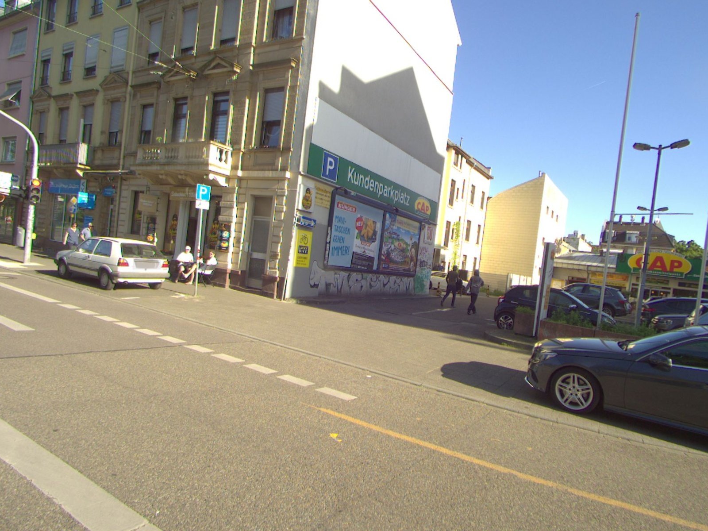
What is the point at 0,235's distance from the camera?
1069 inches

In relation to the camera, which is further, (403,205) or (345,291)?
(403,205)

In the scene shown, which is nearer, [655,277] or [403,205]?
[403,205]

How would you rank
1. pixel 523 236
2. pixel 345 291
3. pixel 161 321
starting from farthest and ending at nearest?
pixel 523 236 > pixel 345 291 > pixel 161 321

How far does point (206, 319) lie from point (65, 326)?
9.77 feet

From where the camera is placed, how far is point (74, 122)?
23.0 m

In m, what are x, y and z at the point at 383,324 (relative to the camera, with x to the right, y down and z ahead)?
(0.85, 1.58, 12.10)

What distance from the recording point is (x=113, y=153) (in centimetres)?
2095

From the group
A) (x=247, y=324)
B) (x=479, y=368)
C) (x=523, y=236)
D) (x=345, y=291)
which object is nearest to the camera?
(x=479, y=368)

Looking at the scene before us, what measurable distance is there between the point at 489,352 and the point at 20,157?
93.8 ft

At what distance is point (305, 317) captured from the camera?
1169cm

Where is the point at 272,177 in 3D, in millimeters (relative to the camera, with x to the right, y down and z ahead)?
(-2759, -2877, 15108)

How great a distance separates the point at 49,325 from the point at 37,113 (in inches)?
931

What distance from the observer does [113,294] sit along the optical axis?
12.3 metres

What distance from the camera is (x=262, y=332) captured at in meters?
9.42

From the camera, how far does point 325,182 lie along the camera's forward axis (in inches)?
617

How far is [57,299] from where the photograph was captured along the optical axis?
10427mm

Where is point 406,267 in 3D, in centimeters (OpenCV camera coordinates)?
(263, 9, 2155)

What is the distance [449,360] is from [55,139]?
24.8 meters

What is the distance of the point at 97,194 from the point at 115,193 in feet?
4.94

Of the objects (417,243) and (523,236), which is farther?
(523,236)

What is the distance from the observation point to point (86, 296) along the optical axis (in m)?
11.4

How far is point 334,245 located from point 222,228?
13.3 ft
